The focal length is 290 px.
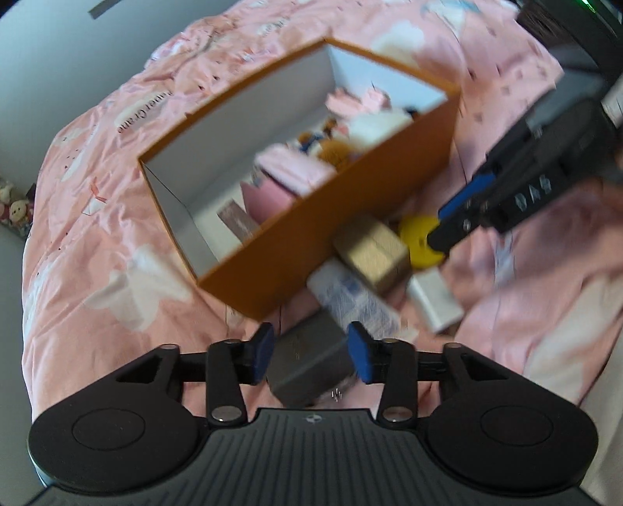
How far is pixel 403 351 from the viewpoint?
93mm

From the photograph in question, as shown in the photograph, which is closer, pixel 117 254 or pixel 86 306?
pixel 86 306

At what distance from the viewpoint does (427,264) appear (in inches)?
10.50

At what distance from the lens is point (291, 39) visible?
476 millimetres

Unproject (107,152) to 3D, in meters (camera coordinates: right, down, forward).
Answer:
(-0.500, -0.261, 0.541)

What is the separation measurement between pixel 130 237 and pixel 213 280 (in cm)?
22.0

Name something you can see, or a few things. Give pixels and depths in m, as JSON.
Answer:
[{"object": "pink bedspread", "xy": [97, 241], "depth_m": 0.357}, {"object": "tan box", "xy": [374, 251], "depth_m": 0.244}, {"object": "dark grey box", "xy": [308, 362], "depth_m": 0.212}, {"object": "open orange box", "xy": [312, 249], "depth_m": 0.255}]

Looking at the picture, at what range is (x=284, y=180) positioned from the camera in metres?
0.26

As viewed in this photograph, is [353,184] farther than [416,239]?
No

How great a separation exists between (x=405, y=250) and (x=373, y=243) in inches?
1.12

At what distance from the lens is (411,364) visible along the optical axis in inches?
3.32

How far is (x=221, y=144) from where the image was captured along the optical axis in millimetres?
355

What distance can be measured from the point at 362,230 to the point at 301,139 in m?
0.13

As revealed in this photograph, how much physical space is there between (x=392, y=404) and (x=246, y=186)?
0.860 ft

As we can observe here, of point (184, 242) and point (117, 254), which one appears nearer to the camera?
point (184, 242)

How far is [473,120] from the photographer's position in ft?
0.91

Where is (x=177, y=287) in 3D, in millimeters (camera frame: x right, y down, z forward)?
(-146, 30, 290)

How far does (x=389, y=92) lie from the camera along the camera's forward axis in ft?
1.02
